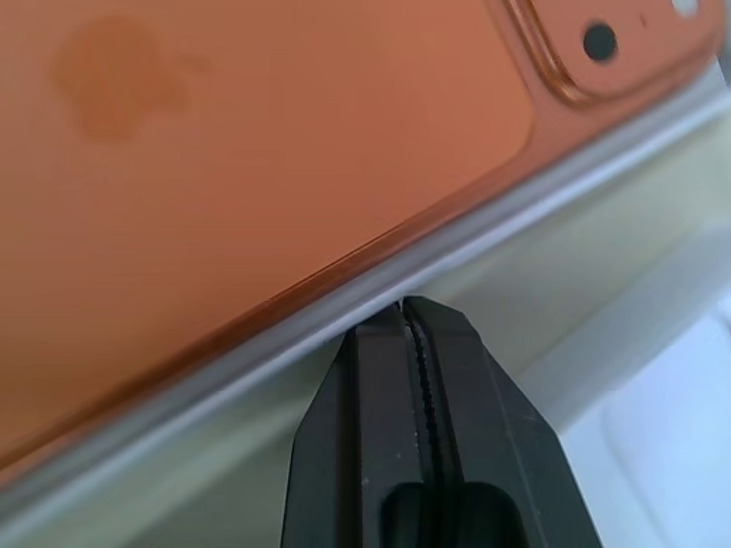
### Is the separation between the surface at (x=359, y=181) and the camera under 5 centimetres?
no

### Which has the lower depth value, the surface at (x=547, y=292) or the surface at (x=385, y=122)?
the surface at (x=385, y=122)

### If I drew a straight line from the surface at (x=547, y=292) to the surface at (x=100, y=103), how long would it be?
8.3 centimetres

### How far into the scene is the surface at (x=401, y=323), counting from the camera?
7.7 centimetres

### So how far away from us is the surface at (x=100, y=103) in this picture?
7.4 centimetres

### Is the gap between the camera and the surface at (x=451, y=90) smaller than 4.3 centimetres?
no

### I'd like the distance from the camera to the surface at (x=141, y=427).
8.0 centimetres

